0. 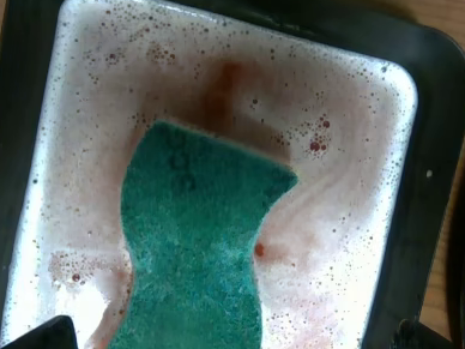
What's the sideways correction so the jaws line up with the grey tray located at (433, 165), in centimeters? 10.2 centimeters right.
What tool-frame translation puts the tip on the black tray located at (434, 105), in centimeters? 10.1 centimeters right / 3.0 centimeters up / 12.6 centimeters forward.
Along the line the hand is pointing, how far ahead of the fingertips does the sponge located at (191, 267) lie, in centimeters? 7.3 centimeters.
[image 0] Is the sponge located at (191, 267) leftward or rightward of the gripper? Left.
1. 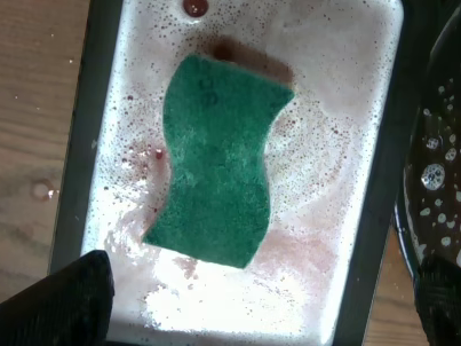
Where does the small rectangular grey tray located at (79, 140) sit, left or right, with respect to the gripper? Left.
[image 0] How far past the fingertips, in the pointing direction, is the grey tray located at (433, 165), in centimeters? 11.6 centimeters.
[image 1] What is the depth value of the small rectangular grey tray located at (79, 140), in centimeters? 22.6 centimeters.
